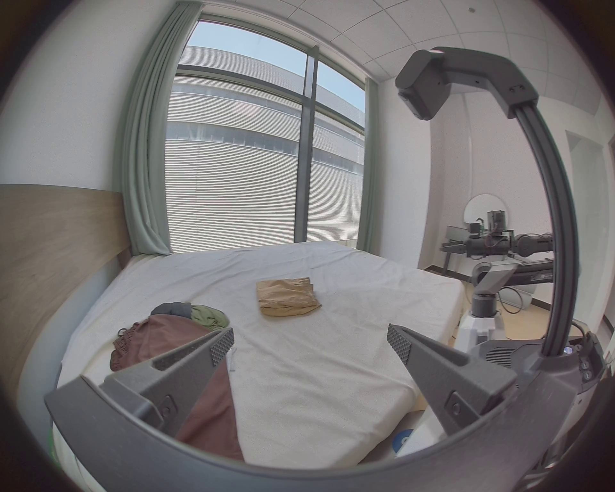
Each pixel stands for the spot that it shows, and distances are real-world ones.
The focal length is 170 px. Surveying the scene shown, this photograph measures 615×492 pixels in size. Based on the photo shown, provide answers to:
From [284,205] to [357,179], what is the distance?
47.82 inches

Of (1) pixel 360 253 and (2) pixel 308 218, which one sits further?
(2) pixel 308 218

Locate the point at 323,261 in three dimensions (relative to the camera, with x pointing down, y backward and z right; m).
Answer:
(0.113, -1.197, 0.122)

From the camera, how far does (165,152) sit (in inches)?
37.86

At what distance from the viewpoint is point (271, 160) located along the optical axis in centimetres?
156.4

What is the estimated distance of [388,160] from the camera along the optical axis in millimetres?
1977

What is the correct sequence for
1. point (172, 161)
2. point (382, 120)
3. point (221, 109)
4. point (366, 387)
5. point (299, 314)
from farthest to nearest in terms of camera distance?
point (382, 120) → point (221, 109) → point (172, 161) → point (299, 314) → point (366, 387)

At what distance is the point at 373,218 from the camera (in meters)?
2.260

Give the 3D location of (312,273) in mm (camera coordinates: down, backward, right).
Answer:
(161, -967, 33)

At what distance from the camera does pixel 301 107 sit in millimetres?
1570

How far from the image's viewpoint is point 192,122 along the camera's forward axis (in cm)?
102.7

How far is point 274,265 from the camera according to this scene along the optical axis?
106.3cm

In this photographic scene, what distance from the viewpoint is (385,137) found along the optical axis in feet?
6.317

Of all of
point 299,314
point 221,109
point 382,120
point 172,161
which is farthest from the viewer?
point 382,120

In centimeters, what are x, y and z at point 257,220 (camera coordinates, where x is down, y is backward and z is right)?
(-26.1, -161.3, -49.5)

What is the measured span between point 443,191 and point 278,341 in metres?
2.858

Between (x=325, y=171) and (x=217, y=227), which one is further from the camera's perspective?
(x=325, y=171)

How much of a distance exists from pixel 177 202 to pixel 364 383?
5.197 ft

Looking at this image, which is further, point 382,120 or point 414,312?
point 382,120

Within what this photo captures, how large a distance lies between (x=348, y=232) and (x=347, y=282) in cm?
156.7

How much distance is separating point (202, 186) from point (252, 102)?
976mm

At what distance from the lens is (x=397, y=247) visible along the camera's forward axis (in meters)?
2.078

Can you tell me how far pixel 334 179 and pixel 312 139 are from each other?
592 millimetres
